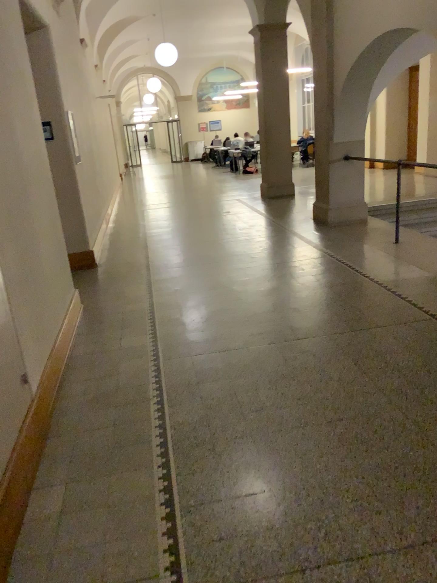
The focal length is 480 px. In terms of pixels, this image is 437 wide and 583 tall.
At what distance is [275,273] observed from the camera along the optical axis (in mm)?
4980

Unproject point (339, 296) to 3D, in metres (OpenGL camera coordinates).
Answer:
(1.06, -0.10, -4.20)

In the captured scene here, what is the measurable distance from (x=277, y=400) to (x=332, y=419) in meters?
0.34

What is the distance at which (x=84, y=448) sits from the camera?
96.3 inches

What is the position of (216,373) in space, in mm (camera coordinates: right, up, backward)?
(-8, -564, -3080)

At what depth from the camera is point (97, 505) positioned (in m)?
2.06

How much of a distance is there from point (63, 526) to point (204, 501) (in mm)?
580

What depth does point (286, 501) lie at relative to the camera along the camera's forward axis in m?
1.98

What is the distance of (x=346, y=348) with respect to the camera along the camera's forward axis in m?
3.25

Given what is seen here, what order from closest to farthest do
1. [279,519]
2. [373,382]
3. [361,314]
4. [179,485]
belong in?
[279,519] → [179,485] → [373,382] → [361,314]

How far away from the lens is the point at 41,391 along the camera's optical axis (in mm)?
2752

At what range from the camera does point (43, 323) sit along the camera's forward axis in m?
3.00

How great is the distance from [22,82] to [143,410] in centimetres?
205

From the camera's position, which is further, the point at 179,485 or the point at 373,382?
the point at 373,382

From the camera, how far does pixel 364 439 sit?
2.32m

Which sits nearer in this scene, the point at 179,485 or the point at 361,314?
the point at 179,485

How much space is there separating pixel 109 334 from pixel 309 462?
2.12m

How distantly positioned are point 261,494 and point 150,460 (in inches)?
23.2

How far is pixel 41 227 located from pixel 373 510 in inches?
101

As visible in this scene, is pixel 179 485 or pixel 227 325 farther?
pixel 227 325

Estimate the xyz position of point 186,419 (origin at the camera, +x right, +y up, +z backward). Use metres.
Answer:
(-0.17, -0.73, -2.62)

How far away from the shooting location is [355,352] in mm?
3178

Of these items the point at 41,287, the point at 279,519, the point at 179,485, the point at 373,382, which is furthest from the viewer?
the point at 41,287
